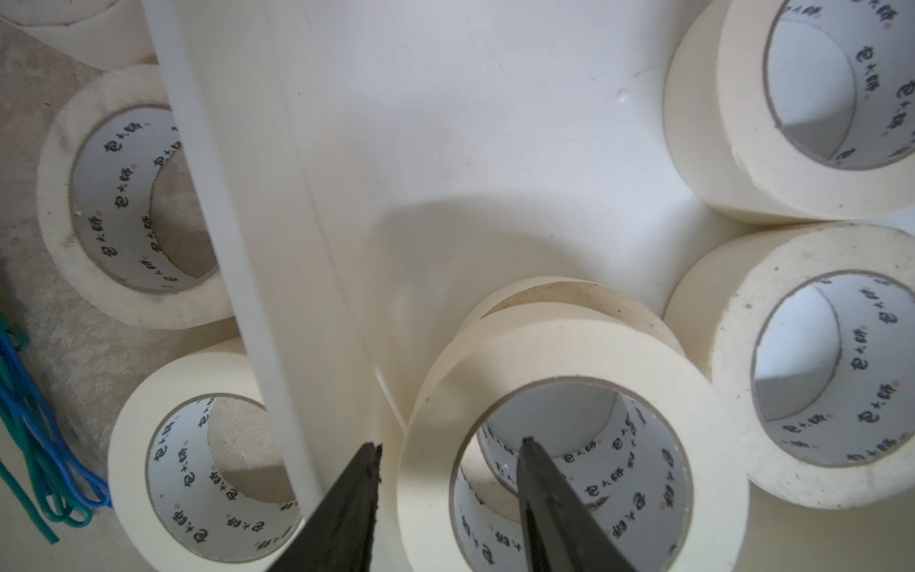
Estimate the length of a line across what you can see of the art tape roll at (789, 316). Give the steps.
Physical size ≈ 11.1 cm
Edges: (789, 229), (789, 501)
Size in the image = 501 − 229 = 272 px
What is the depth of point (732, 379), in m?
0.138
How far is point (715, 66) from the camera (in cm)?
13.1
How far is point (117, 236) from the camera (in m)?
0.161
